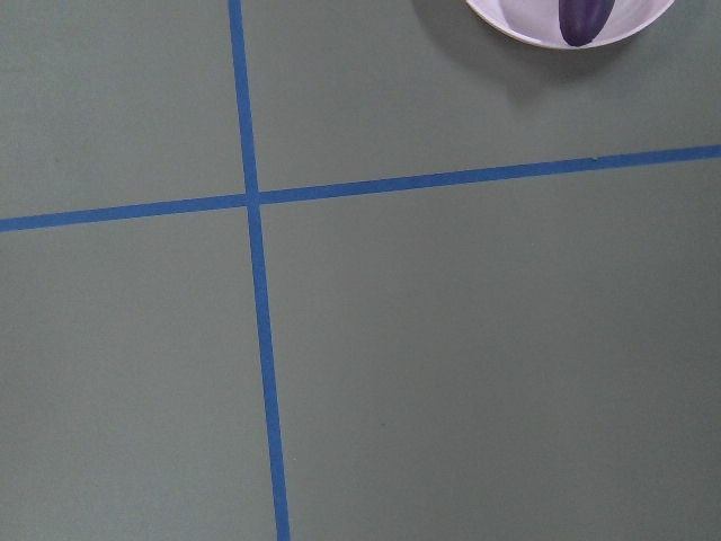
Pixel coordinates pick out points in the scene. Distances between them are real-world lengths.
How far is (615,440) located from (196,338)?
13.10 inches

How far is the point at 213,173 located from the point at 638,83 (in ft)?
1.120

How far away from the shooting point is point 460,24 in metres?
0.414

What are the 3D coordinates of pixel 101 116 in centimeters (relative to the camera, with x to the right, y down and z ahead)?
(-20.6, -12.4, 41.6)

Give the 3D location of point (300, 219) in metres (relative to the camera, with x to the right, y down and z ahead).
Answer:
(-0.047, -0.042, 0.411)

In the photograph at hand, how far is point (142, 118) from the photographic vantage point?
416 millimetres

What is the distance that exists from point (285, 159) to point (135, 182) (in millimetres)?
120

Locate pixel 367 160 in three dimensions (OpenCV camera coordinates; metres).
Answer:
(0.006, -0.088, 0.411)

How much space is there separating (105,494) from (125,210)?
0.729 ft

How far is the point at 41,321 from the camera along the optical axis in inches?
16.19

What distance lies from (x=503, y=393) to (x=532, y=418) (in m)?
0.029

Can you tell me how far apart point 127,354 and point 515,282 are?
12.11 inches

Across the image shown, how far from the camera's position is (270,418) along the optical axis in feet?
1.331

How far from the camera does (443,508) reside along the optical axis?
40.1 cm

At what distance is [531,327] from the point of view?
1.329ft

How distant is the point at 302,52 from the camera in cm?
41.5

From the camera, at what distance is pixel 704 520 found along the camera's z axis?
0.397 meters

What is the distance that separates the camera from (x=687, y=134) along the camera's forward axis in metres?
0.408
